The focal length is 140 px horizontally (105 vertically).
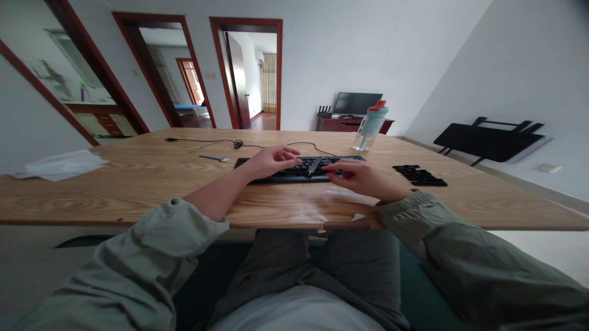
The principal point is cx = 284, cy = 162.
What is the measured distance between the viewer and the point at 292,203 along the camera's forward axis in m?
0.30

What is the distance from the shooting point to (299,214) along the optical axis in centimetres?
27.3

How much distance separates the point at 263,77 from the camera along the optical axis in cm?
484.3

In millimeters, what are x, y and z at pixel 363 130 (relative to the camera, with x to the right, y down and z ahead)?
(310, -170, 561)

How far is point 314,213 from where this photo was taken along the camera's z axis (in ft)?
0.92

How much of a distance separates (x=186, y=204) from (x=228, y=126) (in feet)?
8.80

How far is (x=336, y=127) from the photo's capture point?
7.679 feet

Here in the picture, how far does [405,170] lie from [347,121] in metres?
2.25

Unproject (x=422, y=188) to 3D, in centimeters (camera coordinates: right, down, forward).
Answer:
(34.9, 8.4, 36.0)

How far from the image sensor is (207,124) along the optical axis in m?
5.11

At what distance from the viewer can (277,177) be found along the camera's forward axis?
1.239ft

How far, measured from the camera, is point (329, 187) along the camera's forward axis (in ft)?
1.16

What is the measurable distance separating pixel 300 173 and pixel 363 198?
168 millimetres

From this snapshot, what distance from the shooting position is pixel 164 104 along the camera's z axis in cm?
223.4

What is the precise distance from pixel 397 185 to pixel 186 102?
7576mm

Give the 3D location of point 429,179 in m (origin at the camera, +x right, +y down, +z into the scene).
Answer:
(0.408, 0.060, 0.401)

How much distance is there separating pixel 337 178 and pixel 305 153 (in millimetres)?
285
